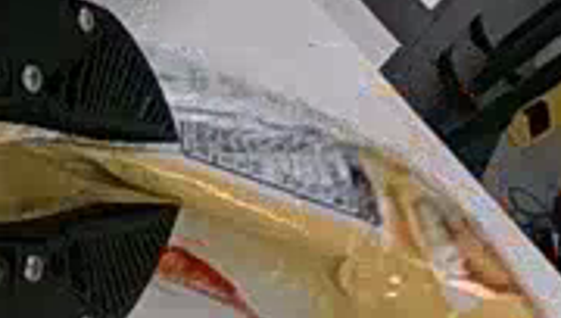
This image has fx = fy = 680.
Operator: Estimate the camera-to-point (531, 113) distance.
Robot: around 85.0 in
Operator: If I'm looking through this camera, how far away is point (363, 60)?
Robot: around 21.7 in
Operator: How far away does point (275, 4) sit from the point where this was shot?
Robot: around 20.4 in
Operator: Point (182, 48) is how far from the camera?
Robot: around 17.1 in
